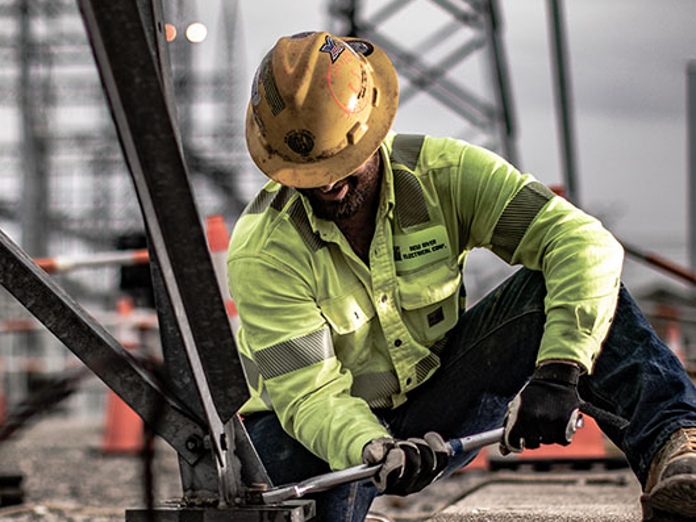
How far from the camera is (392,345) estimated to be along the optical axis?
134 inches

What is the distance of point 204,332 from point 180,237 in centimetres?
20

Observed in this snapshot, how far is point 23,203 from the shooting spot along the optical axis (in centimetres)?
1742

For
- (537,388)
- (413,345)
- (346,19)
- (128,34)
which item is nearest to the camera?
(128,34)

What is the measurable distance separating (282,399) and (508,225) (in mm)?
724

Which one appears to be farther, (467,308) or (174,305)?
(467,308)

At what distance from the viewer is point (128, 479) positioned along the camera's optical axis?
7.32 m

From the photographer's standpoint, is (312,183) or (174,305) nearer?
(174,305)

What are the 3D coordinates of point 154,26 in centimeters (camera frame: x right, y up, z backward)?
(-37, 44, -247)

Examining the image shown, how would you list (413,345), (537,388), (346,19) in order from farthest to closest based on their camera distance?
(346,19)
(413,345)
(537,388)

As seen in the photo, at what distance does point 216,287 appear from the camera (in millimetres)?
2376

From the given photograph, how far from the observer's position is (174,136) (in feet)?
7.53

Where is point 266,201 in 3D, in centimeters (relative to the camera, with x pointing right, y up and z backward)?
(-22, 16, -344)

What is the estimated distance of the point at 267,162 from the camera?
3.10 m

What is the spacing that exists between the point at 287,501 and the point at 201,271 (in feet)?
1.76

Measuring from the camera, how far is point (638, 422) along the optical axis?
3026 mm

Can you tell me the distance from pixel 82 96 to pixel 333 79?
27.8 meters

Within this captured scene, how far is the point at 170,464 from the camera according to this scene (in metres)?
8.34

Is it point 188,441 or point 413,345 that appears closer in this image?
point 188,441

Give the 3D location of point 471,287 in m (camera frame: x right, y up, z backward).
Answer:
(1.02, -0.22, -10.70)

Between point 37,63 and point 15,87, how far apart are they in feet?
25.8

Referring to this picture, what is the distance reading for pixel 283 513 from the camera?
98.9 inches

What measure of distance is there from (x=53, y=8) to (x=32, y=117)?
9.95 metres
